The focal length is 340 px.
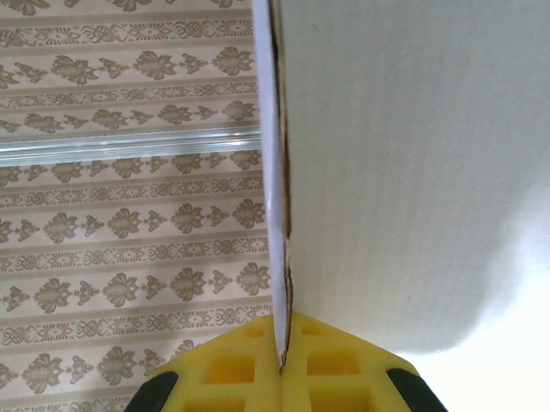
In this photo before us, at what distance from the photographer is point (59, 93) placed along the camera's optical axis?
2.006 feet

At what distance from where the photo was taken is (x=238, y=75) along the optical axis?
2.031 ft

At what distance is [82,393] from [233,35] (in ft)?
2.261

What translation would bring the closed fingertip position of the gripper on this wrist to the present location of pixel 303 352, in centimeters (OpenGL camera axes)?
(0.4, 0.4, 2.1)

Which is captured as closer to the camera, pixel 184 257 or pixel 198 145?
pixel 184 257

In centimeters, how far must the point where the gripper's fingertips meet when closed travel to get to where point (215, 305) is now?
61.7

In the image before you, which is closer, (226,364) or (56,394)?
(226,364)

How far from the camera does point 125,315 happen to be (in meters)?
0.662

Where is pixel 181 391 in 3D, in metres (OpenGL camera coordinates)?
(-0.017, -0.034, -0.060)

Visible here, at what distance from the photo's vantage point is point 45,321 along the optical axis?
653 millimetres

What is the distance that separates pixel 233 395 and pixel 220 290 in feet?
2.133

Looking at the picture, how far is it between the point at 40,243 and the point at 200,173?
1.198ft

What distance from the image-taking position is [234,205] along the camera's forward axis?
0.745 m

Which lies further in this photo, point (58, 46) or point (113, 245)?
point (113, 245)

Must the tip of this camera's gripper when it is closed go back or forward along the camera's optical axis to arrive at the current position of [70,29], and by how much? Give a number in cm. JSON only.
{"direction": "forward", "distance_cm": 39.8}

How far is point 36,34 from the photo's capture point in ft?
1.621

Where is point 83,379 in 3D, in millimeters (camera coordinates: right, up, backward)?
(-363, -327, -622)

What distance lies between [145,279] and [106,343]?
0.451ft

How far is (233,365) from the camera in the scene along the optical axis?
0.240ft

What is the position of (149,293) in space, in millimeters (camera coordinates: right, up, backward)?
(-260, -177, -678)

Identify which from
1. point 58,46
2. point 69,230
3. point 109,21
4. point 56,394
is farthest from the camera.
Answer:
point 69,230

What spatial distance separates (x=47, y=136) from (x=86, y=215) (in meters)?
0.194

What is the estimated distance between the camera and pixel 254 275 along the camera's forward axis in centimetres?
69.6

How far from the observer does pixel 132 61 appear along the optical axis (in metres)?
0.560

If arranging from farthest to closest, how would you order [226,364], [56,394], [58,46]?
[56,394] → [58,46] → [226,364]

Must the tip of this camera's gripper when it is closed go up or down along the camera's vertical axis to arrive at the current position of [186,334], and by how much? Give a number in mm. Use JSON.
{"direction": "down", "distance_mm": 216}

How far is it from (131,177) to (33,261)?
10.23 inches
